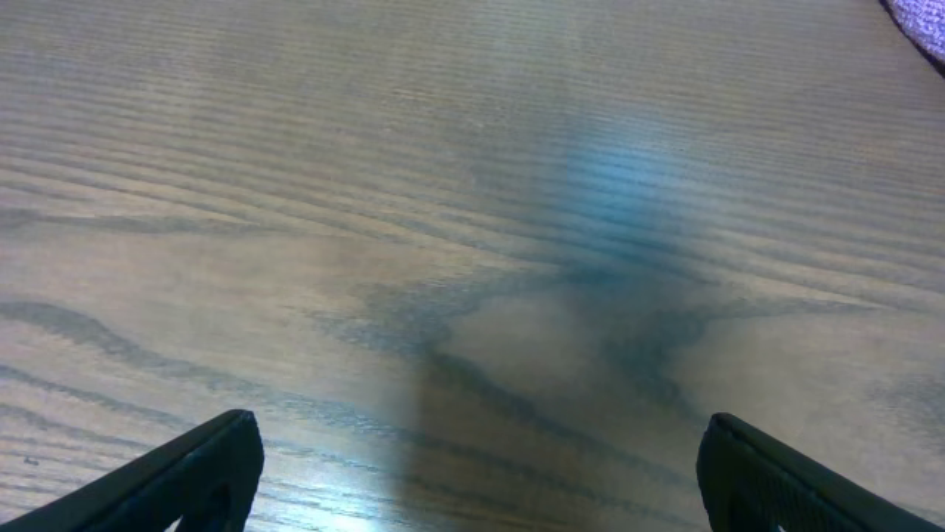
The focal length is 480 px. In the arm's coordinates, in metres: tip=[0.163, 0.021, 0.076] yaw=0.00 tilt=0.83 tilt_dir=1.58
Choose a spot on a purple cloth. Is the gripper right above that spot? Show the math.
Purple cloth: pixel (920, 31)
Spot straight below the gripper: (475, 446)
Offset right in the picture: about 0.222 m
Offset up in the picture: about 0.195 m
Picture right, in the arm's axes = (cos(yaw), sin(yaw)) = (cos(0.00), sin(0.00)) = (1.000, 0.000)
Picture up, in the arm's axes = (-sin(yaw), cos(yaw)) = (0.000, 1.000)
Move = offset right * picture right + offset up * picture up = 0.222 * (1.000, 0.000) + 0.195 * (0.000, 1.000) = (0.222, 0.195) m
New position = tip + move = (0.163, 0.021) + (0.222, 0.195) = (0.385, 0.216) m
Distance to move = sqrt(0.222^2 + 0.195^2) = 0.295 m
Lined up (within 0.02 m)? 0.295 >= 0.02, so no
